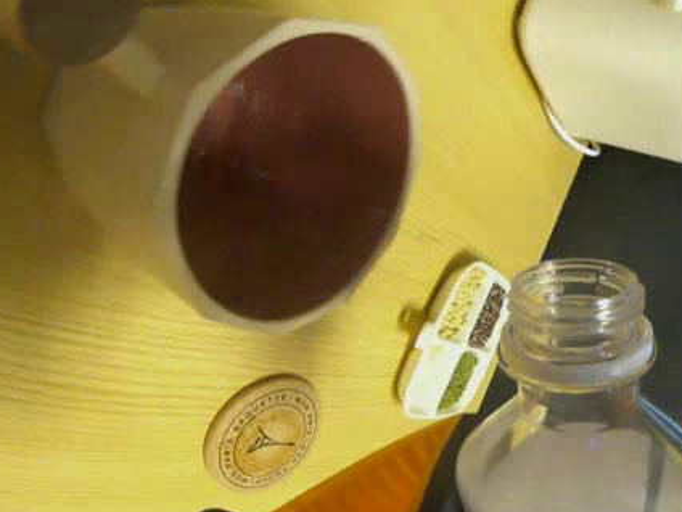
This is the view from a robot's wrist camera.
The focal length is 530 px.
If I drew a straight line from the spot at pixel (259, 208) to the spot at pixel (510, 47), how long would it be, in centimetres? Digits only.
30.2
Is the spot at pixel (259, 208) less than 30 centimeters away from where the picture was taken?
Yes.
What depth would a depth sensor at the camera report for the spot at pixel (510, 47), in centimetres? Digits only.
36.5
Say the depth of the spot at pixel (502, 203). Use centimetres. Digits only.
45.8
Can you tell if the spot at pixel (607, 390) is more than 5 centimeters away from the camera?
Yes.
Tell me the distance from the viewpoint to the spot at pixel (282, 433). Use centimetres. Digits only.
29.3
Check which of the spot at pixel (547, 150) and the spot at pixel (430, 472) is farther from the camera.
spot at pixel (547, 150)
distance from the spot at pixel (502, 203) to the spot at pixel (430, 472), in centimetres? Digits only.
37.9
